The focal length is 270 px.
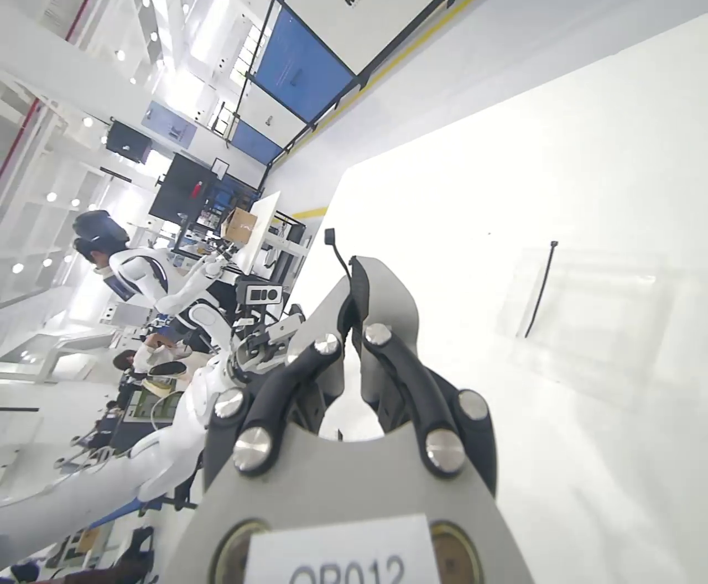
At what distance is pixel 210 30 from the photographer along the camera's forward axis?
4557mm

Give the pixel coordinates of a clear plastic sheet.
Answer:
(580,311)

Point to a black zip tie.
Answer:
(337, 255)

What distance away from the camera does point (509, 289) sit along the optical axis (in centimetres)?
28.8

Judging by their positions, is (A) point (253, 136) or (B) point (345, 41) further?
(A) point (253, 136)

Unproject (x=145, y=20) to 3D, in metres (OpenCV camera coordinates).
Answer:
(-3.883, -4.683, 4.401)

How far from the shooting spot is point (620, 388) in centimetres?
19.5

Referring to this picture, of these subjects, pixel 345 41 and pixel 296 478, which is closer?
pixel 296 478

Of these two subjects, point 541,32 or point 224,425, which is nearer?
point 224,425

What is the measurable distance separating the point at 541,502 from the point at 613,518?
0.04 m

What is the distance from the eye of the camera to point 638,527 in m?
0.16

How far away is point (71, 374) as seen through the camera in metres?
5.03

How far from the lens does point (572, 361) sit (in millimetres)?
222

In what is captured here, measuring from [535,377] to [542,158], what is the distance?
0.26m

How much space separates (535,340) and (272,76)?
3.97m

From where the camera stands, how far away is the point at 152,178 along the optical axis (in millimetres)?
4872

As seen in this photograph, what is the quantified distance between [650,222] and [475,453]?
0.29 metres

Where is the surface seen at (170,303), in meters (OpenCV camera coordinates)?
(-1.051, 0.136, 1.364)

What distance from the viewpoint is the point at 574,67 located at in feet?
3.23
